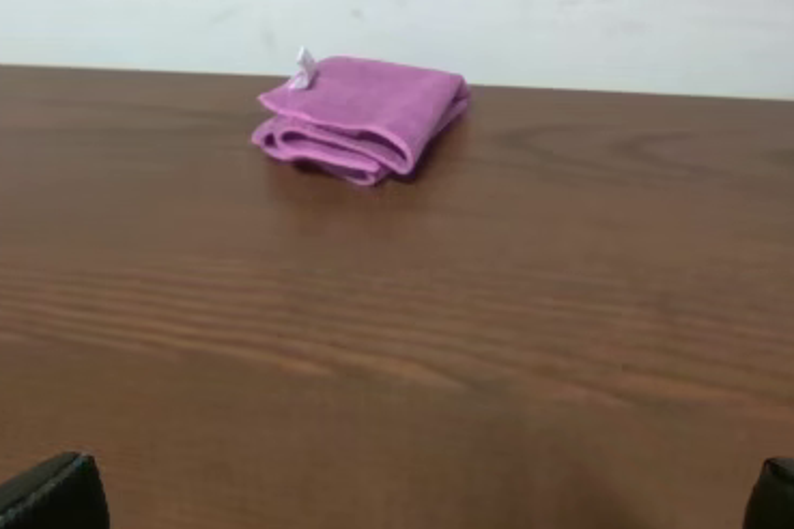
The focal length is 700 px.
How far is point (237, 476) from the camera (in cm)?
28.5
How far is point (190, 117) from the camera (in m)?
0.571
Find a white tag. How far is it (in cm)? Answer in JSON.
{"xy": [302, 80], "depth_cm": 50.1}
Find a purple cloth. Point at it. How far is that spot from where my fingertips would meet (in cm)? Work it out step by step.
Where the fingertips would meet: pixel (414, 491), depth ≈ 9.5 cm
Purple cloth: pixel (356, 125), depth ≈ 45.2 cm
Ahead = object depth - fingertip depth = 45.2 - 9.5 = 35.7 cm
Right of the fingertips ≈ -4.1 cm
Down from the fingertips ≈ -11.0 cm
Distance = sqrt(ahead^2 + right^2 + down^2) = sqrt(35.7^2 + (-4.1)^2 + (-11.0)^2) = 37.6 cm
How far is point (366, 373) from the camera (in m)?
0.331
